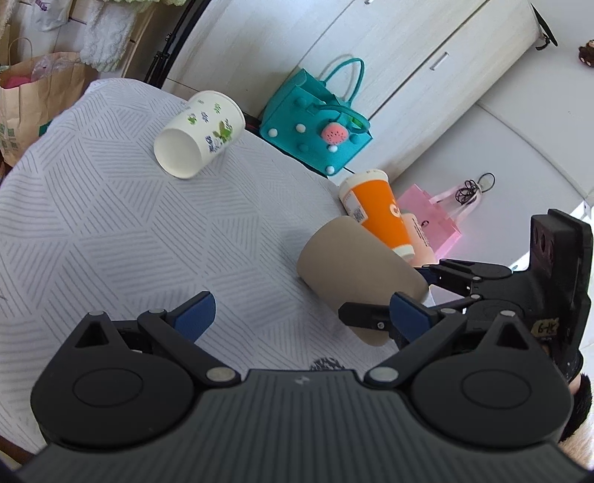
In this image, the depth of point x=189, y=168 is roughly 231 millimetres.
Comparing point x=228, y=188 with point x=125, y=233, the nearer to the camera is point x=125, y=233.
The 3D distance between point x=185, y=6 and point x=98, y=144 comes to 866 millimetres.
